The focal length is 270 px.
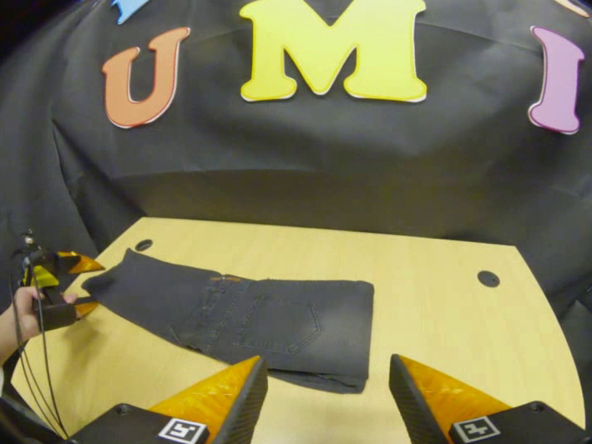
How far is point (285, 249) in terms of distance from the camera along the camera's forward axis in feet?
2.02

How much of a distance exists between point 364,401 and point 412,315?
19.5cm

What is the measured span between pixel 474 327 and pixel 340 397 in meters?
0.28

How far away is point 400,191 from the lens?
1.794 ft

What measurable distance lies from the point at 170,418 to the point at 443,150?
1.902 ft

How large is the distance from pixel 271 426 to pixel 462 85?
2.356 feet

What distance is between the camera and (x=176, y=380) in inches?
12.53

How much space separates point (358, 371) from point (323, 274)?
0.25 meters

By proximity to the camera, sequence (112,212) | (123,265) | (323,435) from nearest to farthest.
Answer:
(323,435) → (123,265) → (112,212)

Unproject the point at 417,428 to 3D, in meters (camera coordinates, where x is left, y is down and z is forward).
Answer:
(-0.049, 0.098, 0.071)

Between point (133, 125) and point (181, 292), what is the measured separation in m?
0.56

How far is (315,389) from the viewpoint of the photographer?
0.30 m

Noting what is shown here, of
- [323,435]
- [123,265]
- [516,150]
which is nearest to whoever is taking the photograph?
[323,435]

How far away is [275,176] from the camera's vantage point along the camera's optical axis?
1.991 feet

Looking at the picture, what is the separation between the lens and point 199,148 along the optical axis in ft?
2.02

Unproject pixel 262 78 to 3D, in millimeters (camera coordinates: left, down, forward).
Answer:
(80, -349, 498)

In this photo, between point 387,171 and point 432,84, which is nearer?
point 432,84

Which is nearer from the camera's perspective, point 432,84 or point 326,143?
point 432,84

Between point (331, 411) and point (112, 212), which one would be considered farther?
point (112, 212)

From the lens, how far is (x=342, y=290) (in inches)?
16.57

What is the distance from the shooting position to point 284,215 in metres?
0.67

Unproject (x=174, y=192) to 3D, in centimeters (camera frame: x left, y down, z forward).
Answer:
(35.1, -10.4, 71.5)

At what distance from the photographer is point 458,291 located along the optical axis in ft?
1.45
